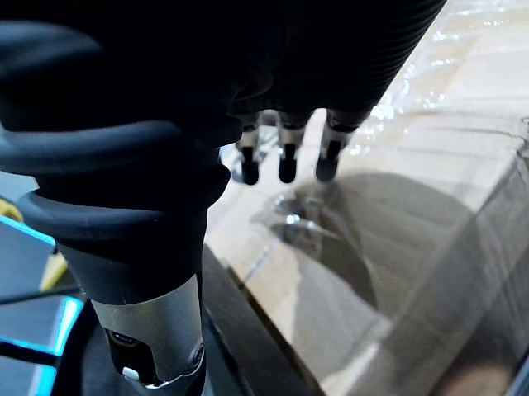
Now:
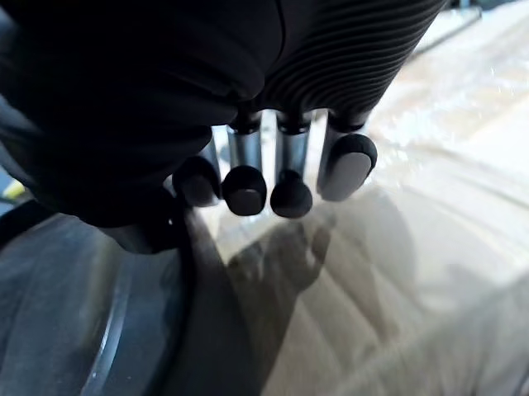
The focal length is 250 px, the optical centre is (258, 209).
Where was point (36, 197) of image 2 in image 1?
on the gripper
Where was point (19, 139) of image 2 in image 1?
on the gripper
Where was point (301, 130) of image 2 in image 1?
on the gripper
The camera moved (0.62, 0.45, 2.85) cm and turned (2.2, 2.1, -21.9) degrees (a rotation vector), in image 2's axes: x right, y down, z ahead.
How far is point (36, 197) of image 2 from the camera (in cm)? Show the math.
Match in image 1: it moves with the camera, so can't triangulate
Depth by eye ≈ 6.0 cm
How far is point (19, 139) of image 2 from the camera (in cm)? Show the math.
Match in image 1: it moves with the camera, so can't triangulate
Depth by eye ≈ 4.9 cm
